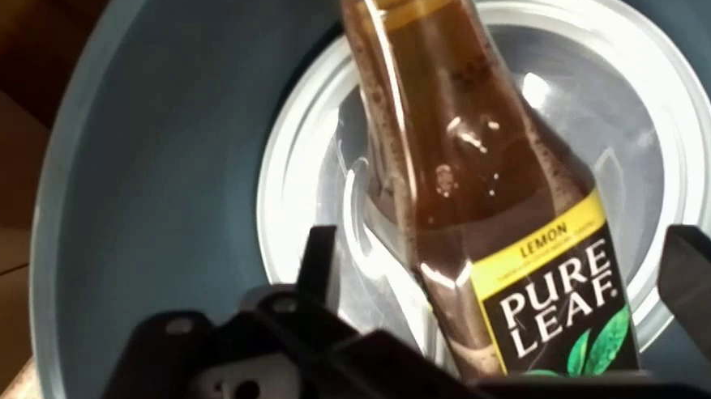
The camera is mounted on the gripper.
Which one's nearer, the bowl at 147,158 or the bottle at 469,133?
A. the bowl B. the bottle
B
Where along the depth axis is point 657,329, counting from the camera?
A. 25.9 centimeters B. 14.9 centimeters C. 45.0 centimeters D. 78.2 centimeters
A
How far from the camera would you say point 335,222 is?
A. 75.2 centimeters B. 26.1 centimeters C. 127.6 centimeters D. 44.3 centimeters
B
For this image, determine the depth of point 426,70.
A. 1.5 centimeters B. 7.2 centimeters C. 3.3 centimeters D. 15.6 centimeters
D
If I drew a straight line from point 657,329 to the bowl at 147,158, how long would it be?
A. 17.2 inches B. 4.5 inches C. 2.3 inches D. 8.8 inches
D
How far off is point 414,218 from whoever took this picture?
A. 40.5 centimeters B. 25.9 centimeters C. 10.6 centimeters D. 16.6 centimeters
D
